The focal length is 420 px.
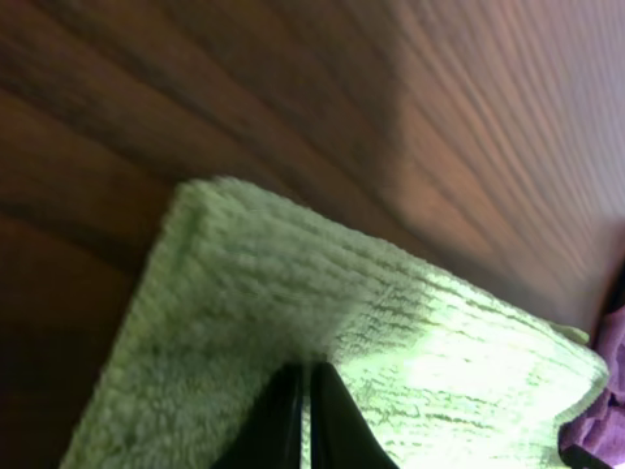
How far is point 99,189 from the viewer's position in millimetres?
60

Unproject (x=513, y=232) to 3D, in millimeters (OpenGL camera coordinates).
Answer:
(83, 1, -176)

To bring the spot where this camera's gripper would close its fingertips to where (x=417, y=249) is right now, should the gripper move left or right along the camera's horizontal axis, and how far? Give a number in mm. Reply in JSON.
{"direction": "right", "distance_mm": 34}

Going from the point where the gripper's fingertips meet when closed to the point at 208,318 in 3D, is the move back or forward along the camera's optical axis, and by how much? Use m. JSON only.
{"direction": "back", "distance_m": 0.021}

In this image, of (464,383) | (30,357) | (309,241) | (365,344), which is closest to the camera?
(30,357)

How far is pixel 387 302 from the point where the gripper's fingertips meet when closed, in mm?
30

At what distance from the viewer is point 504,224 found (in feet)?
0.543

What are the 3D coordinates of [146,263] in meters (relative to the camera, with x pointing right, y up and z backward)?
(-0.027, -0.005, -0.067)

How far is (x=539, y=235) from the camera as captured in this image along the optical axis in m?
0.199

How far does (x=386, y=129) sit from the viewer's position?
0.100 meters

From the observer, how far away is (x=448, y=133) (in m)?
0.119

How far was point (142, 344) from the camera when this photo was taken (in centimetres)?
6.9

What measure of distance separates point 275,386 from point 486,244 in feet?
0.362

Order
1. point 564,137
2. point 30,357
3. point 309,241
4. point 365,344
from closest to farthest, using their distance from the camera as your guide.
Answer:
point 30,357 → point 309,241 → point 365,344 → point 564,137

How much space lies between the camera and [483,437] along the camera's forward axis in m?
0.184

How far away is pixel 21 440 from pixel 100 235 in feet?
0.110

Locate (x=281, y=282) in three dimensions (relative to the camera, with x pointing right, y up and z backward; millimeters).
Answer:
(-6, -9, -81)

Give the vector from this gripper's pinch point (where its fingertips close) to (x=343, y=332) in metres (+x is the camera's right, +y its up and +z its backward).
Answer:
(0.010, 0.011, -0.004)

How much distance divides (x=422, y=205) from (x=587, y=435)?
18.90 inches

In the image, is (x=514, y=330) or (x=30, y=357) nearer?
(x=30, y=357)

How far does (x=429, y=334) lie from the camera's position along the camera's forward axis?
0.124m

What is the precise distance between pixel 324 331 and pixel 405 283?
0.090ft

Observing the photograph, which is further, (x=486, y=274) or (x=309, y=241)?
(x=486, y=274)

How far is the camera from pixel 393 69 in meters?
0.096

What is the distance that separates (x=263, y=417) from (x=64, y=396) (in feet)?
0.102

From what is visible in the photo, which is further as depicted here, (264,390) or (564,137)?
(564,137)

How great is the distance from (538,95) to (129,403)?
161 millimetres
